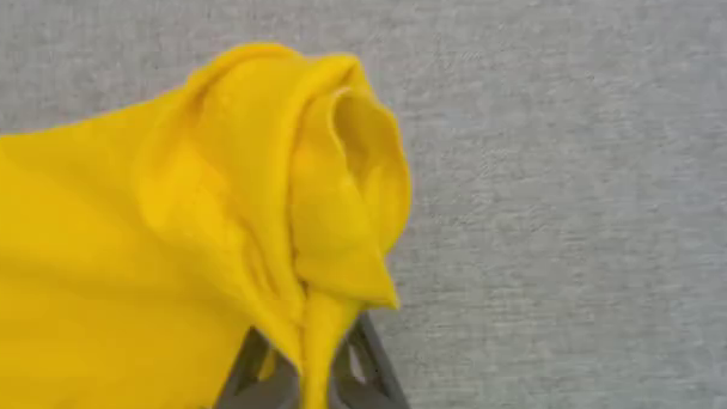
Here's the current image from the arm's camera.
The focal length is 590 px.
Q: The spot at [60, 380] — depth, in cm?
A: 12.9
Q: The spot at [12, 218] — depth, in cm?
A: 13.3
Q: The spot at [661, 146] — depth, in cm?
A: 14.6
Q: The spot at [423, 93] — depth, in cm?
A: 14.8
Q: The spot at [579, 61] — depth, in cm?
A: 15.2
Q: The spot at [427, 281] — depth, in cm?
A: 13.6
